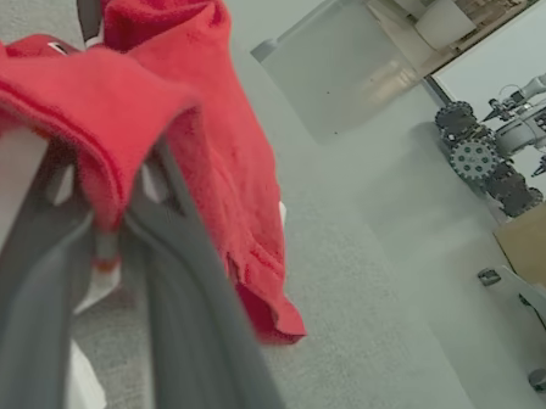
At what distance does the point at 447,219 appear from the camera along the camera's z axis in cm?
267.0

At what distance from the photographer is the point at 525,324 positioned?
101.11 inches

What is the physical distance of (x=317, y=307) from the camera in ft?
1.319

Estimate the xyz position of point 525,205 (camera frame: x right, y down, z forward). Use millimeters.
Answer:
(1202, -23, 3463)

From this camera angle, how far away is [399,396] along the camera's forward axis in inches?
17.44

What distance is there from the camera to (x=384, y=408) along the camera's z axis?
0.413 metres

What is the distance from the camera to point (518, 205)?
3475 mm

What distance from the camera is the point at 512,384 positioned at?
81.31 inches

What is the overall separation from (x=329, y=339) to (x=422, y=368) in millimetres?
140

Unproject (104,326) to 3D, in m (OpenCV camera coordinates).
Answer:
(-0.062, 0.047, 0.227)

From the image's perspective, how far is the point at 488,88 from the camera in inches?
163.01

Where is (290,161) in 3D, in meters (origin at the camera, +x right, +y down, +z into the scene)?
(0.013, -0.036, 0.516)

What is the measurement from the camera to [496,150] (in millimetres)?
3442
